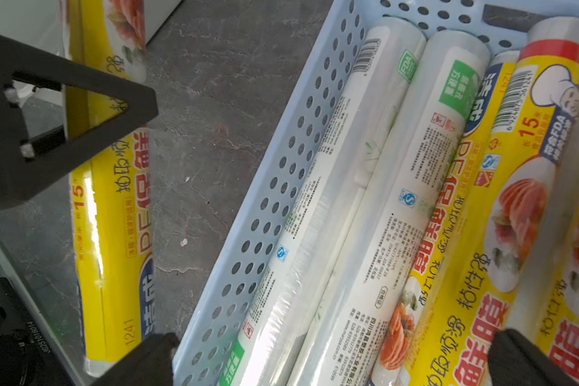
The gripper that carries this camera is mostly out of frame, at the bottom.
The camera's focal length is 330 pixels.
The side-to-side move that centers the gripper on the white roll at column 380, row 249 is 3.2 centimetres right.
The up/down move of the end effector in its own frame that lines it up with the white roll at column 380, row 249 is 4.9 centimetres down.
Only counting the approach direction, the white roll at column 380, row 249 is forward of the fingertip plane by 10.9 centimetres.
